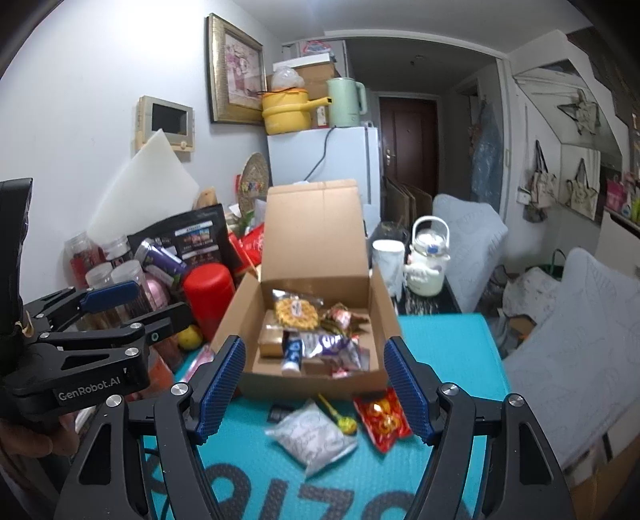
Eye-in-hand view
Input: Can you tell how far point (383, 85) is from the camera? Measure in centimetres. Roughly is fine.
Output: Roughly 267 cm.
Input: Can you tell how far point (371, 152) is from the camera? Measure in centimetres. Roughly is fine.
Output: Roughly 98 cm.
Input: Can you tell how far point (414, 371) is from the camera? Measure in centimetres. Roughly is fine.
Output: Roughly 9 cm.
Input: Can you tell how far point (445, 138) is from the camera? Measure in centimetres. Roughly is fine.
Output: Roughly 288 cm.
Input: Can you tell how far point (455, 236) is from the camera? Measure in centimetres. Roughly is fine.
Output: Roughly 74 cm.
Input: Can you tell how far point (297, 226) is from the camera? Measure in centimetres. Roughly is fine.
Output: Roughly 56 cm.
